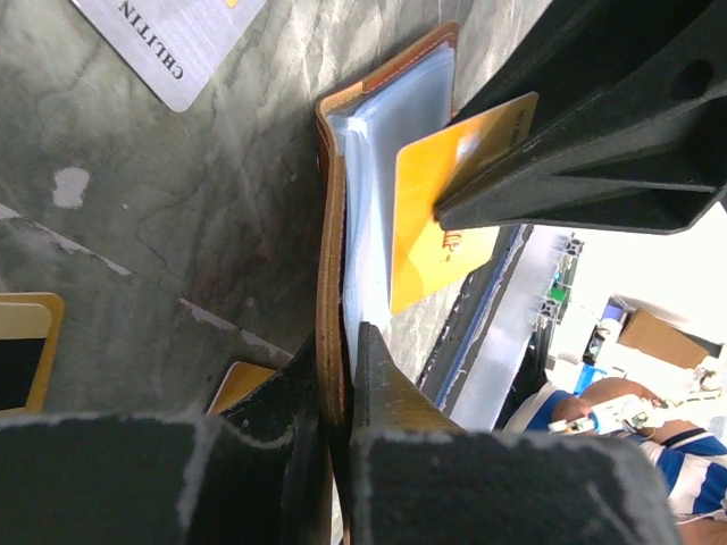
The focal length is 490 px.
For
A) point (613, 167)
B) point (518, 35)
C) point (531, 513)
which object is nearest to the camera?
point (531, 513)

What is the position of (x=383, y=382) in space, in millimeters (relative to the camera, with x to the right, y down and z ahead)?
(4, 21, 95)

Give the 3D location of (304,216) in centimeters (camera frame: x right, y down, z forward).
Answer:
(-1.7, -1.7, 14.5)

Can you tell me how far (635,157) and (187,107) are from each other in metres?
0.12

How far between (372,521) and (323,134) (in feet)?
0.38

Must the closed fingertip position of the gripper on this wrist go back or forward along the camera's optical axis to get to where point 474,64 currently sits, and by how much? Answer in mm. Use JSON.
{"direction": "forward", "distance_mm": 67}

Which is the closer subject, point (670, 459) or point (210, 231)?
point (210, 231)

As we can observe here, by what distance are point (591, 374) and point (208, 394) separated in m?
1.12

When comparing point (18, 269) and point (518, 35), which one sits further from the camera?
point (518, 35)

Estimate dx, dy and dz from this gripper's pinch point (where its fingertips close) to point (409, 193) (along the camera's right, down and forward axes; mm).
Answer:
(17, -42, 0)

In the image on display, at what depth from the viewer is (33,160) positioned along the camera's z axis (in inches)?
3.04

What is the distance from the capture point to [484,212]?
15.7 cm

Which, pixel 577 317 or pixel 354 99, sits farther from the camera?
pixel 577 317

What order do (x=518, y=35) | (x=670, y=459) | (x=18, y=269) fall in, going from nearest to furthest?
(x=18, y=269), (x=518, y=35), (x=670, y=459)

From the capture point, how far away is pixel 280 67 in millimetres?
116

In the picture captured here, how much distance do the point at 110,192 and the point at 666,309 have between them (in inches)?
103.39

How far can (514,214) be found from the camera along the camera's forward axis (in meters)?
0.16

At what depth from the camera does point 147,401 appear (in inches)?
4.56

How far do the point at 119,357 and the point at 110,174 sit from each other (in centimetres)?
4.0

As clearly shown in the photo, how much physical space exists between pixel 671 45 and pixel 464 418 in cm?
43.1

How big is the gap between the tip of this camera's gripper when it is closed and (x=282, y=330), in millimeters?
23

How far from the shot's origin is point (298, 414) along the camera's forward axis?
7.9cm

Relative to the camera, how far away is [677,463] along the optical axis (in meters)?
0.88

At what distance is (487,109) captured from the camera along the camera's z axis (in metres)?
0.15

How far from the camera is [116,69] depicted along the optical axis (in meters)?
0.08

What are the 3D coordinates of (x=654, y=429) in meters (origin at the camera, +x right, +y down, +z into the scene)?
(0.571, 0.309, 0.941)

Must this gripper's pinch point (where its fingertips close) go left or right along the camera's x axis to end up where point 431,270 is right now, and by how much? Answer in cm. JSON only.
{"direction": "right", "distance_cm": 2.9}
